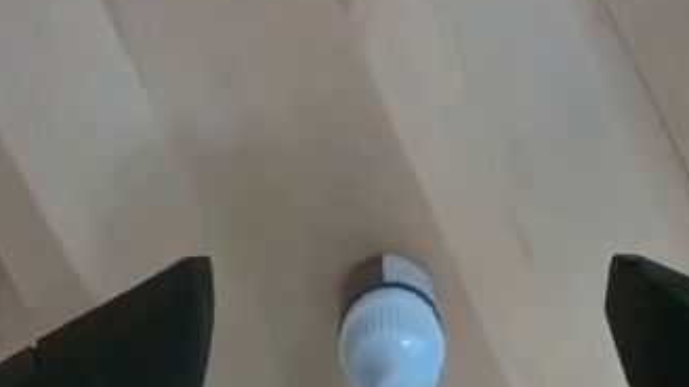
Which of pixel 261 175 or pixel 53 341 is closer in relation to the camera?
pixel 53 341

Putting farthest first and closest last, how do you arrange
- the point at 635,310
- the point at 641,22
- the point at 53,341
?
the point at 641,22 > the point at 635,310 > the point at 53,341

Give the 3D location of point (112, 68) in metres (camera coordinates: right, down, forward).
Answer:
(-0.048, -0.026, 0.142)

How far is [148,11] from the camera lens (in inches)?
5.50

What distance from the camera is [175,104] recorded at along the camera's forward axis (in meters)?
0.142

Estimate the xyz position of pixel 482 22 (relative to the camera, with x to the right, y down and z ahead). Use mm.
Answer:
(28, -35, 137)

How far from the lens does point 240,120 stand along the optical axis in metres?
0.142

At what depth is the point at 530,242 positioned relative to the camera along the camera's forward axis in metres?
0.143

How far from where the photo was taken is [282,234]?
0.476ft

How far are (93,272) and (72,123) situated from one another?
32 millimetres

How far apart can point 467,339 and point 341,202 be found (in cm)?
4.0

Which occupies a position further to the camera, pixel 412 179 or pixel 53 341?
pixel 412 179

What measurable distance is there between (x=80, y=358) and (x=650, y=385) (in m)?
0.077

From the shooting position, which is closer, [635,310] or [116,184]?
[635,310]

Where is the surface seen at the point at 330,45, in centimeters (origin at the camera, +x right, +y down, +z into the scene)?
(-0.3, -3.0, 13.9)

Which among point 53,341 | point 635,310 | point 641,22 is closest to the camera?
point 53,341

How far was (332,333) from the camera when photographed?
0.148 meters

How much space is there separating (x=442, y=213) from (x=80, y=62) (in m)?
0.081

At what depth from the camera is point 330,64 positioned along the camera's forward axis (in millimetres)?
140

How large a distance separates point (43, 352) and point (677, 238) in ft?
0.404

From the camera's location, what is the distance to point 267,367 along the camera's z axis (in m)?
0.149

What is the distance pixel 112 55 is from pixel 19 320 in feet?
0.200

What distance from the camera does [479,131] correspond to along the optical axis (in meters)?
0.140
